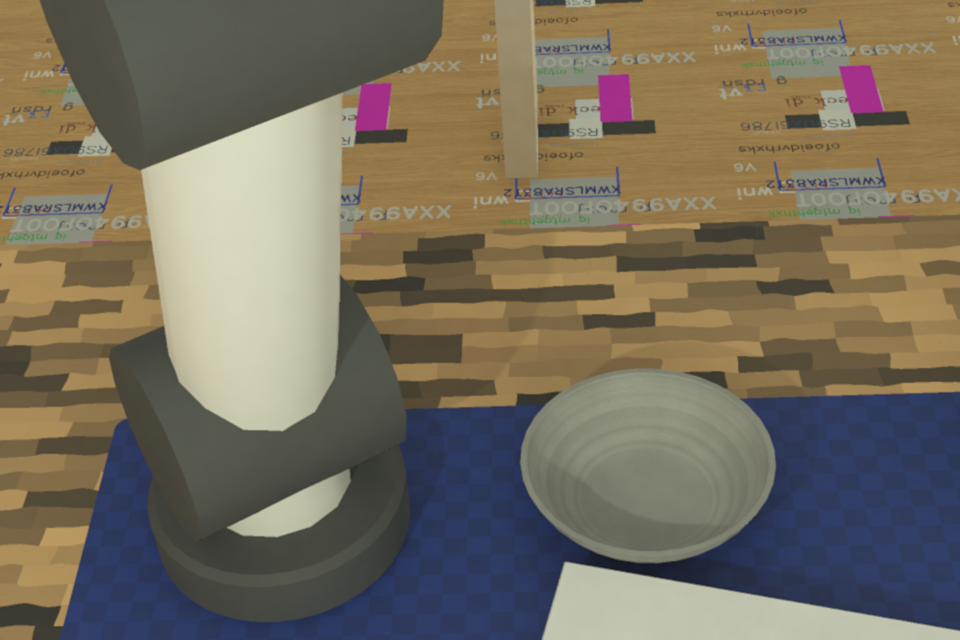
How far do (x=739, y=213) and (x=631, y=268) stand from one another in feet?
3.897

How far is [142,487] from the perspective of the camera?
82.3 centimetres

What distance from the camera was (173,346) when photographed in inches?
26.05

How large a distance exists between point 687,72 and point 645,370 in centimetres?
158.9

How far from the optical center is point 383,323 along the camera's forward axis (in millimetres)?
907

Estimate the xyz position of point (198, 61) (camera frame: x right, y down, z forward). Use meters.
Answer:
(-0.084, -0.078, 0.468)

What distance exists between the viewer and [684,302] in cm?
90.4

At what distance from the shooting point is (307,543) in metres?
0.742

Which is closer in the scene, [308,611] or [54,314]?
[308,611]

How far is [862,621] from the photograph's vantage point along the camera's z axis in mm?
702

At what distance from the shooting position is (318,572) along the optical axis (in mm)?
732

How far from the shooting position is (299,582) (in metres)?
0.731

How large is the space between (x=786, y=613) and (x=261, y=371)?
26.3 cm

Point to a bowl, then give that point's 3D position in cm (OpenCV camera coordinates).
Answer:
(648,464), at (8.7, 7.5, 80.7)

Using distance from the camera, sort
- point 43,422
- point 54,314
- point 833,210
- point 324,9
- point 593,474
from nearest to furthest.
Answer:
point 324,9, point 593,474, point 43,422, point 54,314, point 833,210

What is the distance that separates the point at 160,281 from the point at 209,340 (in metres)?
0.032

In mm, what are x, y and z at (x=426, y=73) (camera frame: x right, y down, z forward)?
(-82, -376, 2379)

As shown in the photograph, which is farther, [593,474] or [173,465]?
[593,474]
